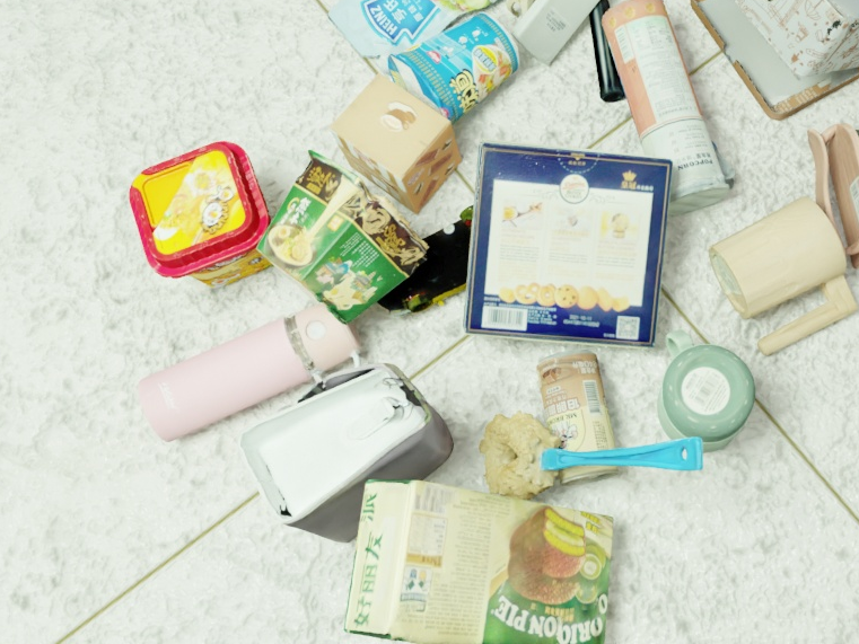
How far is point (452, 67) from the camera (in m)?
1.013
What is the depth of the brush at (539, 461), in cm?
87.8
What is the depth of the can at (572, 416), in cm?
95.4
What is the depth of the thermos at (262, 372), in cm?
97.4
